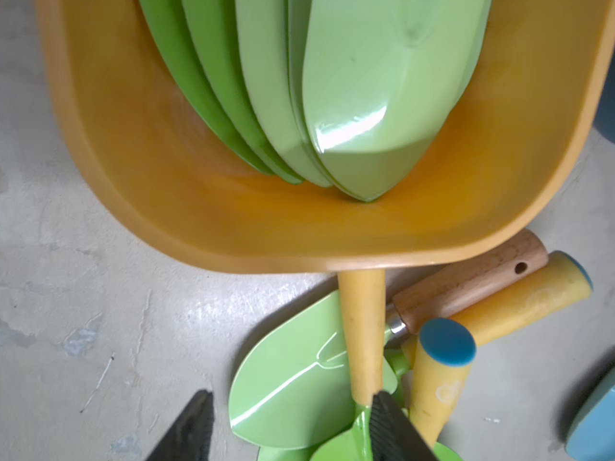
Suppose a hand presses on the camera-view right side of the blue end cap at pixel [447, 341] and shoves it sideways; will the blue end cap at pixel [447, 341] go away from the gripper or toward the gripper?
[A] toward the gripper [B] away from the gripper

A

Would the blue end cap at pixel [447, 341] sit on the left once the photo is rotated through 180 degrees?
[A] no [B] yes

B

